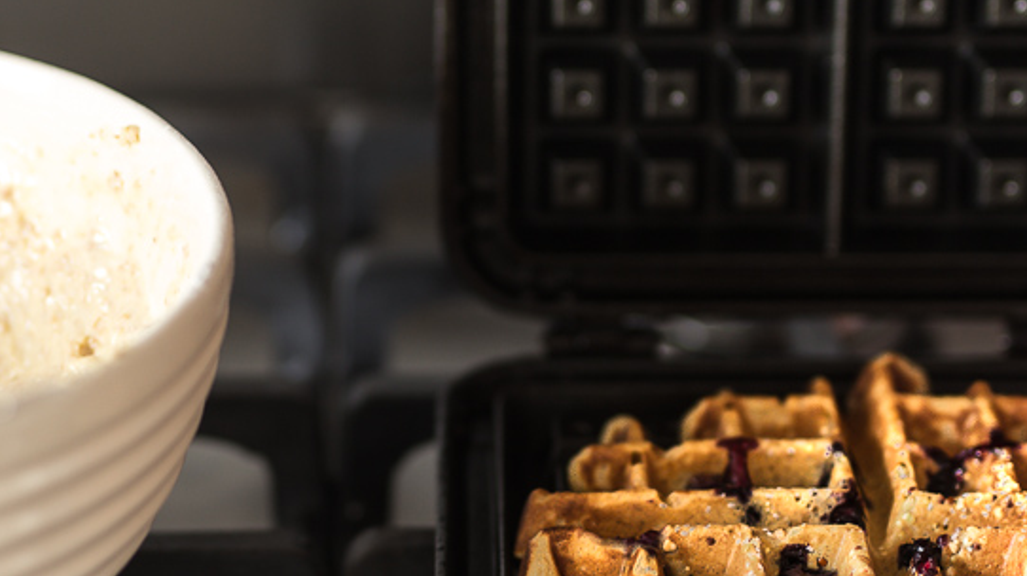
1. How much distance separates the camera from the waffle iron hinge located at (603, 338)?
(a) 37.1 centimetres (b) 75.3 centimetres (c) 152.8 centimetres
(b) 75.3 centimetres
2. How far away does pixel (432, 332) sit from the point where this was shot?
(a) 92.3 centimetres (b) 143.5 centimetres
(a) 92.3 centimetres
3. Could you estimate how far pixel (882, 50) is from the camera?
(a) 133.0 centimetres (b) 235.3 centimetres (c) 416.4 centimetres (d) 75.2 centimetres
(d) 75.2 centimetres
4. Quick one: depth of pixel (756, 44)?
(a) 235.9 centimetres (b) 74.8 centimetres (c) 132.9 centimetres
(b) 74.8 centimetres
